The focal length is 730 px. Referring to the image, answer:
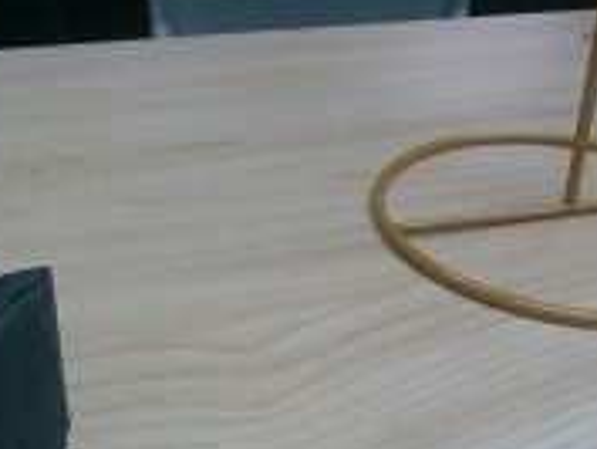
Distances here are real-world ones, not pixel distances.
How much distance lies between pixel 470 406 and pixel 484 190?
140 millimetres

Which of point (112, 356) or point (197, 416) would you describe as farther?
point (112, 356)

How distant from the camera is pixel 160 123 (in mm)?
385

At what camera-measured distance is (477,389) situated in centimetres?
20.2

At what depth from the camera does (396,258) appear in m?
0.265

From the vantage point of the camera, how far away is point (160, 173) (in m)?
0.329

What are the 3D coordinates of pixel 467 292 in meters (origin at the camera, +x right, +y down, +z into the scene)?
(0.057, 0.023, 0.243)

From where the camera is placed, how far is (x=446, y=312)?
23.5cm

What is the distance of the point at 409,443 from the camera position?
183mm

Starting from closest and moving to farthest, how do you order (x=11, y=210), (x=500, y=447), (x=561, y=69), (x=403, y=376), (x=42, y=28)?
(x=500, y=447) → (x=403, y=376) → (x=11, y=210) → (x=561, y=69) → (x=42, y=28)

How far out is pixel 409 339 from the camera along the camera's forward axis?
0.731ft

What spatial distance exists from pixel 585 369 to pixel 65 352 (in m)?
0.154

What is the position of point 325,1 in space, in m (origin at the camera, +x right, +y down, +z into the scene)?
(0.069, -0.538, 1.816)

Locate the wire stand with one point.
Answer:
[568, 319]

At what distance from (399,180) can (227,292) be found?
0.111 meters

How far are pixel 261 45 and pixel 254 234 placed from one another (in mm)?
268

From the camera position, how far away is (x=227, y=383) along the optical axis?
0.673 ft

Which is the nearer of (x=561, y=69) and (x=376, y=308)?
(x=376, y=308)
